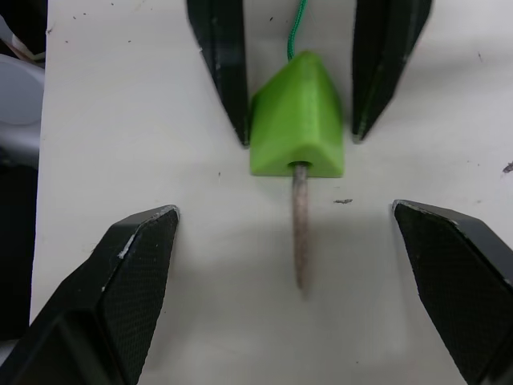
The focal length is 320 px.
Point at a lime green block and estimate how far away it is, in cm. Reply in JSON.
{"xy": [296, 126], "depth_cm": 8.3}
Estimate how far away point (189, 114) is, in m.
0.11
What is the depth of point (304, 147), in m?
0.08
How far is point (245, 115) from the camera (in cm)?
9.3
